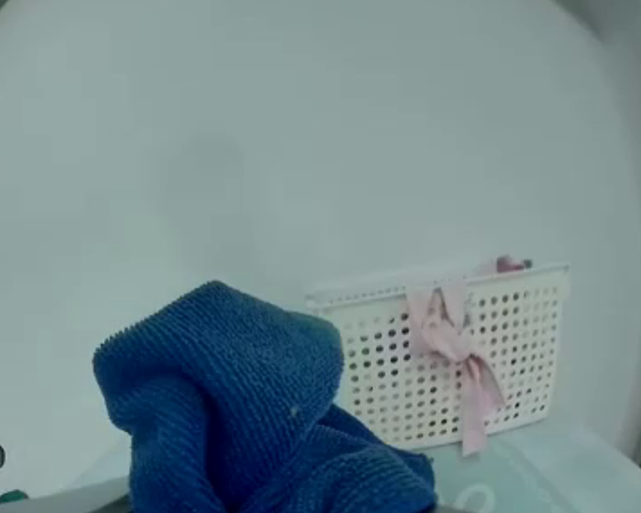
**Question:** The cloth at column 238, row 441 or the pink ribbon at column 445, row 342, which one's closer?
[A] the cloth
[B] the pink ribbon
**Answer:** [A] the cloth

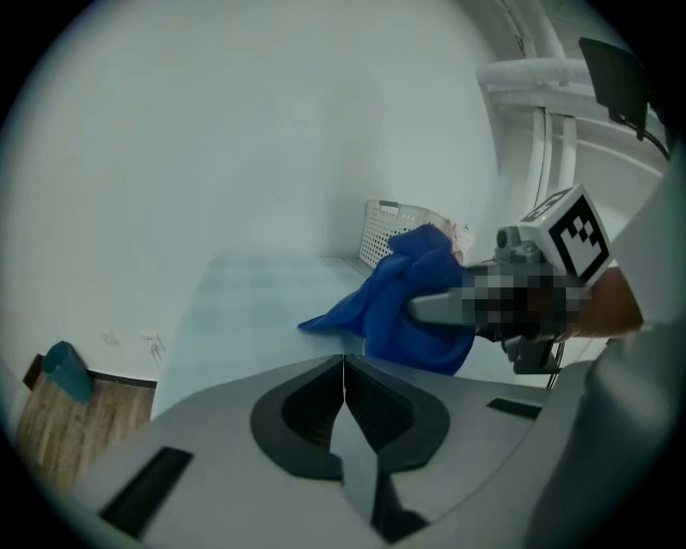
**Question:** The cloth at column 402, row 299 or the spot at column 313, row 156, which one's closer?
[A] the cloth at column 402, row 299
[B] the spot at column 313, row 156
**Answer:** [A] the cloth at column 402, row 299

